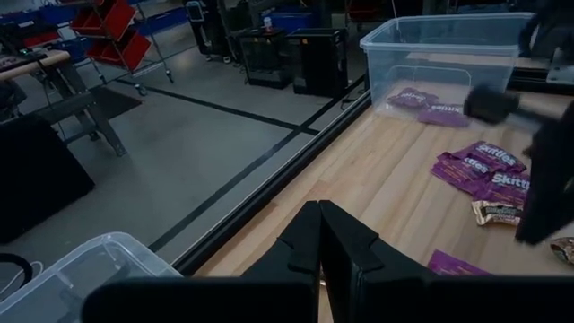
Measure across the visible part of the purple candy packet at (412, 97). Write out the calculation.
True span ≈ 8.3 cm
Edge pixels: (390, 97), (438, 97)
Span in pixels = 438 - 390 = 48 px
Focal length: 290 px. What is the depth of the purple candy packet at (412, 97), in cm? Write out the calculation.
Depth = focal length · true span / span in pixels = 290 · 8.3 / 48 = 50.1 cm
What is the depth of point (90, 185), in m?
2.06
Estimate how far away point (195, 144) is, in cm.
234.9
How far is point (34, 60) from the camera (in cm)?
188.1
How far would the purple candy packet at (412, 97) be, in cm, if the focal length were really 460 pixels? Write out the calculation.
Depth = focal length · true span / span in pixels = 460 · 8.3 / 48 = 79.5 cm
